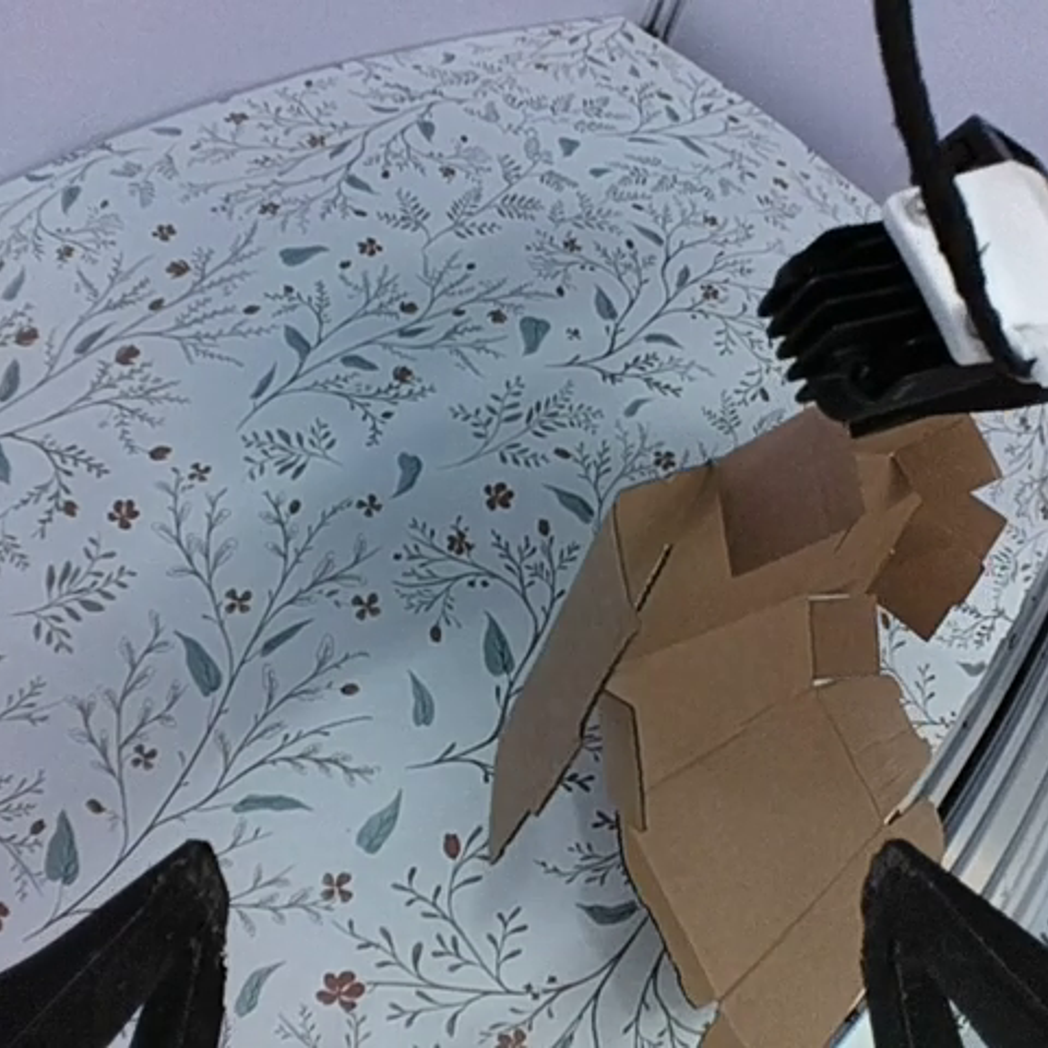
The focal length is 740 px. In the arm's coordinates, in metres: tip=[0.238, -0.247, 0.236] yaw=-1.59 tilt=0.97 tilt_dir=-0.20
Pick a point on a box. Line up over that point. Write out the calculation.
Box: at (765, 758)
Going straight down, the gripper lands at: (410, 892)
Gap right in the image ≈ 0.159 m
Gap up in the image ≈ 0.060 m
Image right, in the arm's axes = (cos(yaw), sin(yaw)) = (cos(-1.59), sin(-1.59)) = (-0.019, -1.000)
Image up, in the arm's axes = (-sin(yaw), cos(yaw)) = (1.000, -0.019)
Move = gap right × image right + gap up × image up = 0.159 × (-0.019, -1.000) + 0.060 × (1.000, -0.019) = (0.057, -0.160) m
New position = tip + move = (0.238, -0.247) + (0.057, -0.160) = (0.295, -0.407) m
Distance to move = √(0.057² + (-0.160)²) = 0.170 m
Lined up to begin with (within 0.02 m)? 0.170 ≥ 0.02, so no
